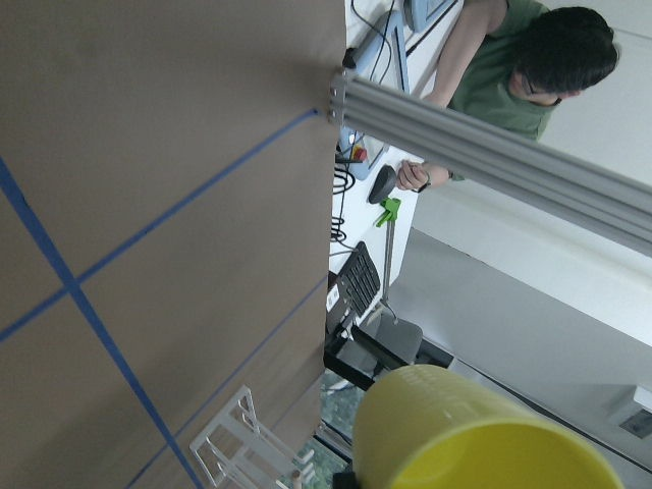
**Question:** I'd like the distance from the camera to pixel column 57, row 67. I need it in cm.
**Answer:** around 31 cm

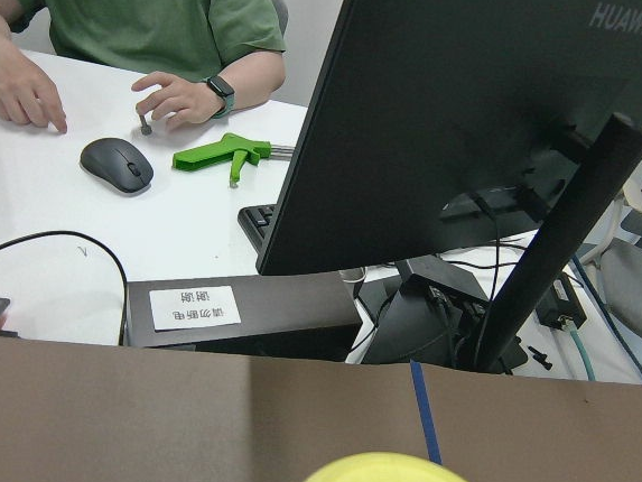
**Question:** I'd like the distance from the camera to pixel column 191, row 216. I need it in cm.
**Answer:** around 70 cm

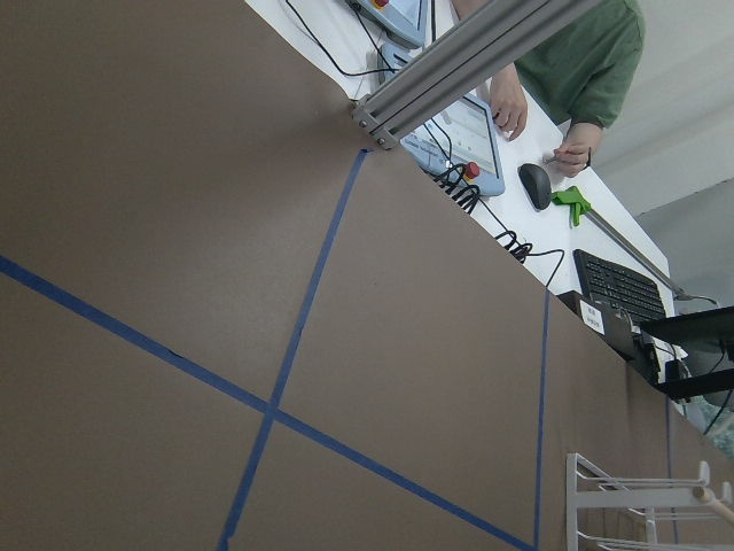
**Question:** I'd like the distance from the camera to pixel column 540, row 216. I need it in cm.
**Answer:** around 117 cm

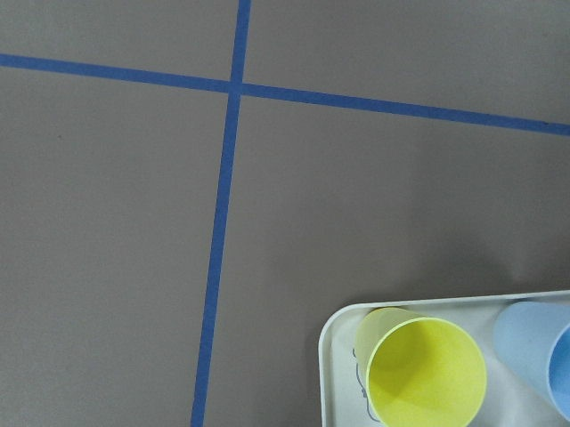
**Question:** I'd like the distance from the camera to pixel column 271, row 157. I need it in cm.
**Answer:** around 34 cm

